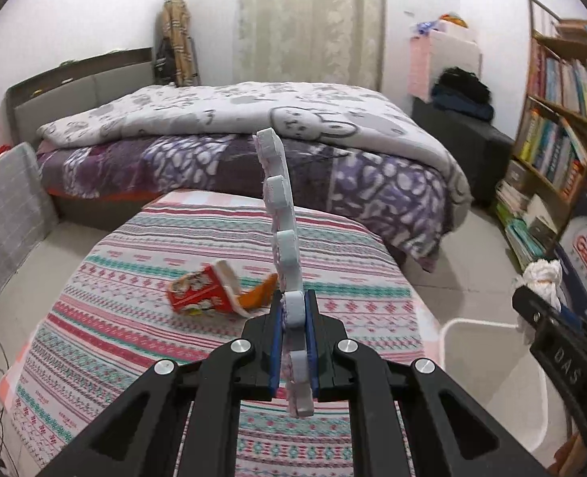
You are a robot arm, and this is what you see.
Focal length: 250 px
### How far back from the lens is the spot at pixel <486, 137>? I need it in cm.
The spot at pixel <486, 137> is at a depth of 80.9 cm.

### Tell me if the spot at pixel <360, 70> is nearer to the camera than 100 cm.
No.

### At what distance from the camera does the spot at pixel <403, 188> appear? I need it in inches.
The spot at pixel <403, 188> is at a depth of 18.7 in.

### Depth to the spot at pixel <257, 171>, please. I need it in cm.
From where the picture was taken, the spot at pixel <257, 171> is about 52.7 cm away.

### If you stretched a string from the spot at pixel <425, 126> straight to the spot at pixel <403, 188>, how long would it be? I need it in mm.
The straight-line distance between the spot at pixel <425, 126> and the spot at pixel <403, 188> is 1636 mm.

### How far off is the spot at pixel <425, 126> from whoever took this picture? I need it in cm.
The depth of the spot at pixel <425, 126> is 164.1 cm.

